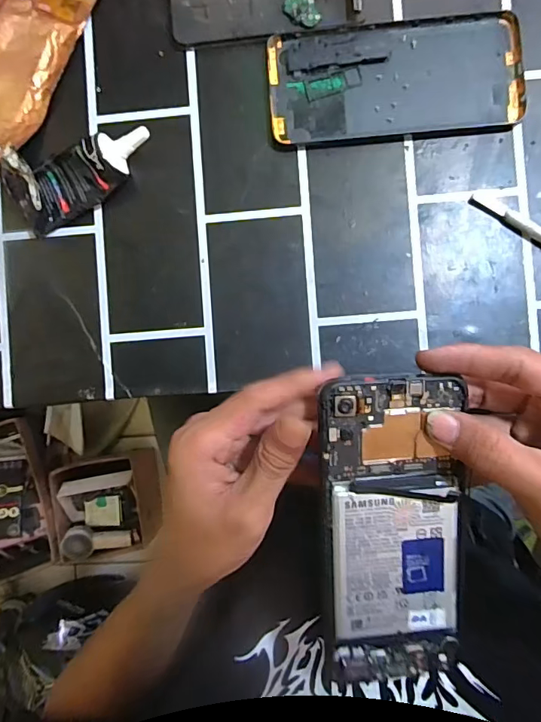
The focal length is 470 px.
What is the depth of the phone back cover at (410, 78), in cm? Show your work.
Opposite edges: (269, 93), (524, 68)
Real size parallel to the image plane ≈ 16.8 cm
Size in pixels = sqrt((524 - 269)^2 + (93 - 68)^2) = 256 px
Depth = focal length * real size / size in pixels = 470 * 16.8 / 256 = 30.8 cm
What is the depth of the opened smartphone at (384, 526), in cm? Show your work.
Opposite edges: (392, 376), (392, 678)
Real size parallel to the image plane ≈ 15.2 cm
Size in pixels = 678 - 376 = 302 px
Depth = focal length * real size / size in pixels = 470 * 15.2 / 302 = 23.7 cm
